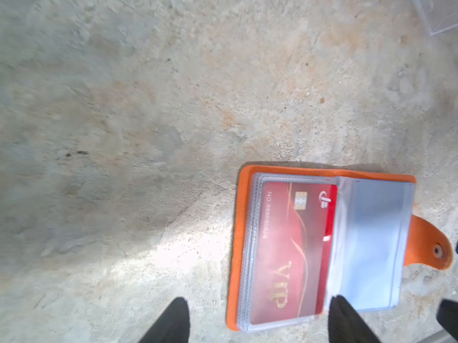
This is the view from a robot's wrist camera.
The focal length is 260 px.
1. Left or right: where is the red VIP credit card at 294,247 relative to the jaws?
right
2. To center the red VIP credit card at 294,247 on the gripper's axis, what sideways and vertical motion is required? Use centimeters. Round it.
It's 3 centimeters right and 4 centimeters down in the gripper's frame.
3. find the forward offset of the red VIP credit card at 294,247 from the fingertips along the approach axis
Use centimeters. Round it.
About 7 centimeters, forward only.
